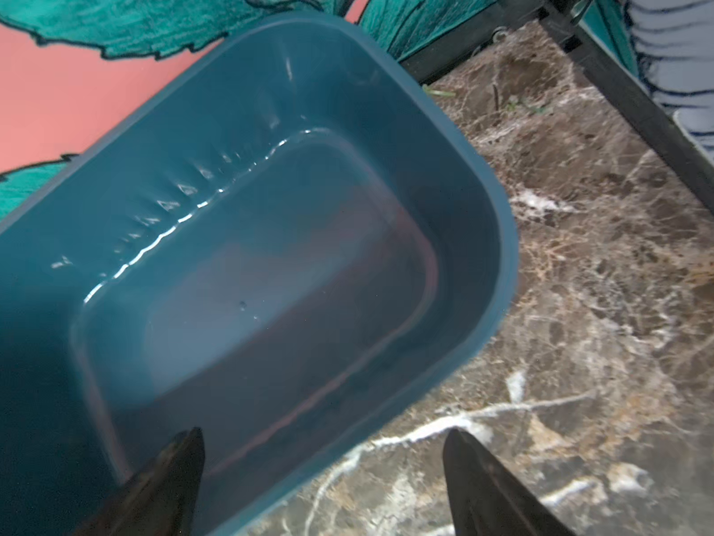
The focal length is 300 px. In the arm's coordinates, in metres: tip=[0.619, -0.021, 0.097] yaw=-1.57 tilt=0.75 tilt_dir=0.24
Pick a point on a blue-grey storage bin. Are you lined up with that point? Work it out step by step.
Blue-grey storage bin: at (282, 229)
Spot straight below the gripper: (351, 411)
Gap right in the image: about -0.042 m
Gap up in the image: about 0.100 m
Image right, in the arm's axes = (cos(yaw), sin(yaw)) = (cos(-1.57), sin(-1.57)) = (0.001, -1.000)
Image up, in the arm's axes = (-sin(yaw), cos(yaw)) = (1.000, 0.001)
Move = gap right * image right + gap up * image up = -0.042 * (0.001, -1.000) + 0.100 * (1.000, 0.001) = (0.100, 0.042) m
New position = tip + move = (0.619, -0.021) + (0.100, 0.042) = (0.719, 0.021) m
Distance to move = sqrt(0.100^2 + 0.042^2) = 0.108 m
Lined up (within 0.02 m)? 0.108 >= 0.02, so no
